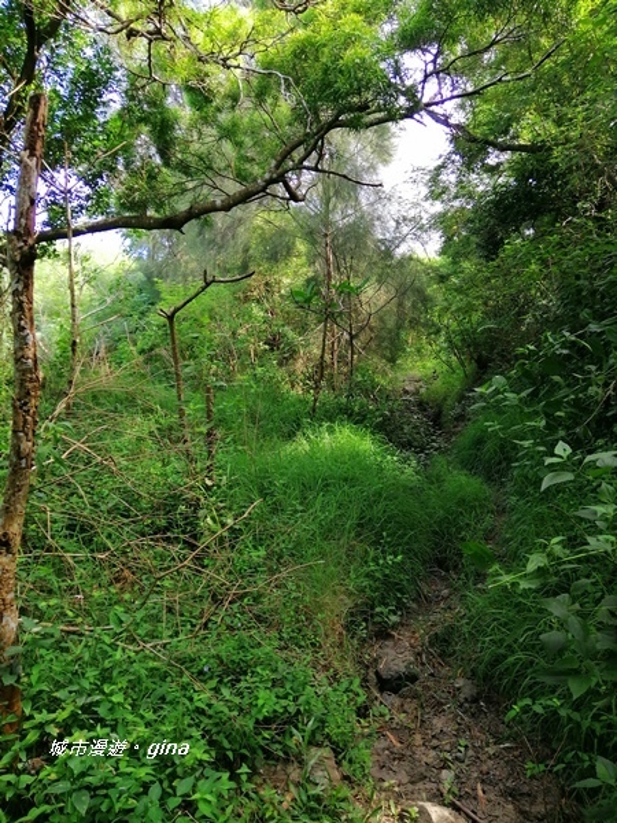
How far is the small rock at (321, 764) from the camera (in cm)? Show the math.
Opposite edges: (323, 747), (324, 788)
True size ≈ 14.8 cm
Size in the image = √((324 - 323)² + (788 - 747)²) = 41 px
Focal length ≈ 620 px
Depth = focal length · true size / size in the image = 620 · 14.8 / 41 = 223.8 cm
